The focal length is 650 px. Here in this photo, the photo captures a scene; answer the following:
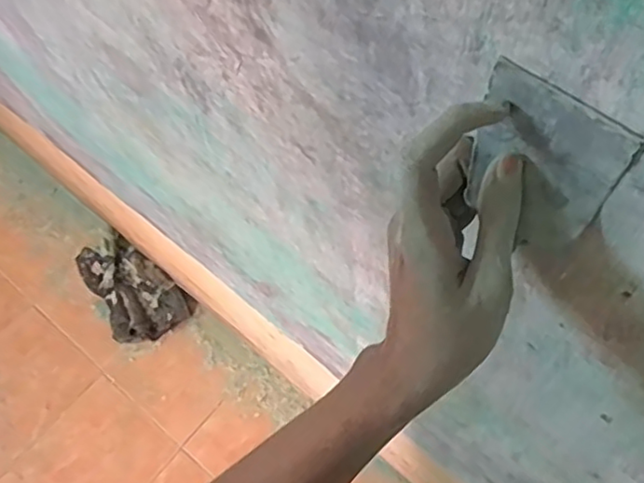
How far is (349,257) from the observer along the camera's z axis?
635 millimetres

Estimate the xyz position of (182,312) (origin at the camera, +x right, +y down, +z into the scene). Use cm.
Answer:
(-37.1, 19.0, 173.9)

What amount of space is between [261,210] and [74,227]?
4.579 feet

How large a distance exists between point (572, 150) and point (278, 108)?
0.250m

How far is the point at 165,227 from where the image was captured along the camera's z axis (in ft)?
4.053

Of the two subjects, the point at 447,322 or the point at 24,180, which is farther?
the point at 24,180

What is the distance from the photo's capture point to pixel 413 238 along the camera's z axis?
0.311 meters

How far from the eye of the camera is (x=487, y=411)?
682 mm

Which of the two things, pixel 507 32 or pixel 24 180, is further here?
pixel 24 180

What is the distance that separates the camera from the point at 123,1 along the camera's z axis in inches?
21.36

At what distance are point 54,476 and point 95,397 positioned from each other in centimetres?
20.1

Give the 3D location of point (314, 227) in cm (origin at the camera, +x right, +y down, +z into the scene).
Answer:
(-0.7, -1.4, 62.7)

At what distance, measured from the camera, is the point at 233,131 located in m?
0.585

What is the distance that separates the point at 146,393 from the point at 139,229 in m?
0.449

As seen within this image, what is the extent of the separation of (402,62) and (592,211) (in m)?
0.119

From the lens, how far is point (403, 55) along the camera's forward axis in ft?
1.055

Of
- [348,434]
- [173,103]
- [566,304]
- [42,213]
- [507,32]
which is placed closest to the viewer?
[507,32]

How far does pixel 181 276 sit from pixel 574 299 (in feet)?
4.097

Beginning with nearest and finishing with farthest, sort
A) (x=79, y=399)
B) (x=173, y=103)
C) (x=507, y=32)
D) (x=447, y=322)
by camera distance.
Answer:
(x=507, y=32), (x=447, y=322), (x=173, y=103), (x=79, y=399)

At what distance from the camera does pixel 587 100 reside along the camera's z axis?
0.255 m

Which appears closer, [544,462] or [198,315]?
[544,462]

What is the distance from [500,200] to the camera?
0.311 meters

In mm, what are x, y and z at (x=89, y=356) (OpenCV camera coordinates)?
(-608, 301, 1716)
